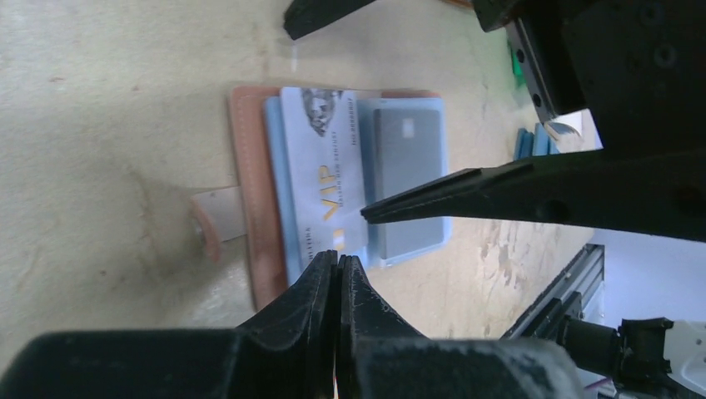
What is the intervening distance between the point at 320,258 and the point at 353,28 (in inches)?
5.44

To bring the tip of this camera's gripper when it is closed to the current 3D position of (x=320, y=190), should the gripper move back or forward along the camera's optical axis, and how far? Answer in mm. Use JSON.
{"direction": "forward", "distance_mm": 24}

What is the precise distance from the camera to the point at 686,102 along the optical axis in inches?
3.24

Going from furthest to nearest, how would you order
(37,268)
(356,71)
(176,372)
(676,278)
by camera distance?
1. (676,278)
2. (356,71)
3. (37,268)
4. (176,372)

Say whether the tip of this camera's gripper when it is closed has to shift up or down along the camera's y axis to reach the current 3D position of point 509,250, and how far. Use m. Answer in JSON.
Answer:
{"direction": "down", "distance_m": 0.027}

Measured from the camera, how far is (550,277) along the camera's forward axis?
0.487 m

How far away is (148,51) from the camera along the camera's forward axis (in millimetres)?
129

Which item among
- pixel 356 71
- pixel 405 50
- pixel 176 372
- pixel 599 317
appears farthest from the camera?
pixel 599 317

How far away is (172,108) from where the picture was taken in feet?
0.446

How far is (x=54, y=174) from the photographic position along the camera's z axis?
11.2 centimetres

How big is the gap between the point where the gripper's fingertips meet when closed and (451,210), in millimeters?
51

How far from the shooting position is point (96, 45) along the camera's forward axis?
0.387 feet

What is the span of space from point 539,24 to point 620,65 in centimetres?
5.6

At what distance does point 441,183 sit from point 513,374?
0.344ft

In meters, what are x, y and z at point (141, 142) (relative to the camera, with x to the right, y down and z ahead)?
(-0.079, -0.022, 0.129)

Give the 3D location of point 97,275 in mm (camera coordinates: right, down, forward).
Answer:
(-89, 25, 121)

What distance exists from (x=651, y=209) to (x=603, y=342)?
46.1 centimetres

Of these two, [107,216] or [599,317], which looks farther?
[599,317]

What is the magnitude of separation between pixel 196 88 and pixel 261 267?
8.1 cm

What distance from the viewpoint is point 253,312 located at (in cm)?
16.5

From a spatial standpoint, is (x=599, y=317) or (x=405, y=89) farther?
(x=599, y=317)

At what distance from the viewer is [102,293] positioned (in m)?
0.122

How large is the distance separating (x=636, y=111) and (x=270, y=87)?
0.138m

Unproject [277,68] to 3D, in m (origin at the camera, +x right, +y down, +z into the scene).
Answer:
(-0.038, -0.063, 0.168)

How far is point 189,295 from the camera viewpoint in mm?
144

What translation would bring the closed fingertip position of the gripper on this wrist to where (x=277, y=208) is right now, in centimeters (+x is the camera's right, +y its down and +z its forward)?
(-3.0, -2.2, 1.9)

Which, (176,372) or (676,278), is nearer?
(176,372)
